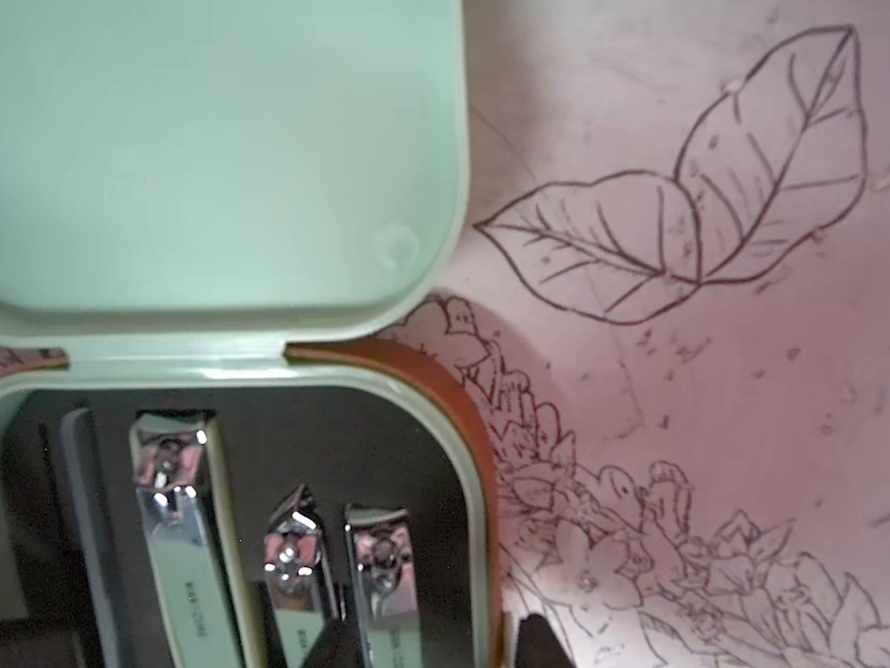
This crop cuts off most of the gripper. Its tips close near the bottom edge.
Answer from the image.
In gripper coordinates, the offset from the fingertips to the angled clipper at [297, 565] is 27mm to the left, 5mm up and 13mm forward.
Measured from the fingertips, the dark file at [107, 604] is 72mm away.
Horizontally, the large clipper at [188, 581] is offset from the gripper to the left.
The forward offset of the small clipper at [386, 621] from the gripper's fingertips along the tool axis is 9mm.
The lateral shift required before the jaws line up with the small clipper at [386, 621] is 10mm to the left.
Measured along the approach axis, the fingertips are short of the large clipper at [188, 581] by 14mm.
